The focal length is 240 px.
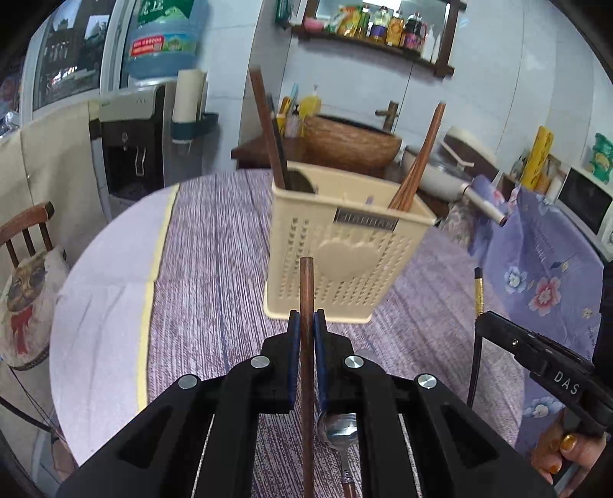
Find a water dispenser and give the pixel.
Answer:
[130, 146]

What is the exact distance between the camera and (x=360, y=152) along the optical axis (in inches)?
27.29

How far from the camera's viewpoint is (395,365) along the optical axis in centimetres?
23.4

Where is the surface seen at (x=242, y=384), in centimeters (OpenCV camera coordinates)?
(-2.0, 4.0, 6.4)

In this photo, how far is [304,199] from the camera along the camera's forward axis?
0.16m

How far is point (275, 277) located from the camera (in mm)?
217

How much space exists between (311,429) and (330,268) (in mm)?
135

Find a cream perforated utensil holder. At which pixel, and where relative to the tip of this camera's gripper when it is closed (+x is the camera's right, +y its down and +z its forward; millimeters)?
(345,249), offset (32, -41, 64)

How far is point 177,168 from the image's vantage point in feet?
2.25

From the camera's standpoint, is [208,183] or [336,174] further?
[208,183]

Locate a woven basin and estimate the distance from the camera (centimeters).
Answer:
(353, 142), 67.2 centimeters

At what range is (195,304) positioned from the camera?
24.8cm

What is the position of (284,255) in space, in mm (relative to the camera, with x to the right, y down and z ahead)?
(-19, -2, 198)

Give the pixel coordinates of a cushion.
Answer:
[27, 276]

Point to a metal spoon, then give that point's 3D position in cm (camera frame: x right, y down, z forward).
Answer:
(339, 433), at (2.7, 14.8, 15.6)

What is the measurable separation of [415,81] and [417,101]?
0.351 ft

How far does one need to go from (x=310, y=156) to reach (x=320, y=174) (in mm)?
617

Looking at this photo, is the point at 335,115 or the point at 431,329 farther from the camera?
the point at 335,115

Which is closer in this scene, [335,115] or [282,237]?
[282,237]

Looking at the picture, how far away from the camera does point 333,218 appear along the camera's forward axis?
17.4cm

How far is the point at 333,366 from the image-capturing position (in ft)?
0.25

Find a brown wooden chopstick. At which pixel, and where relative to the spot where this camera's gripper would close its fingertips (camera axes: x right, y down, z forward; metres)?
[307, 291], offset (0.000, -0.017, -0.007)

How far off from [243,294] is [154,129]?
1.957ft
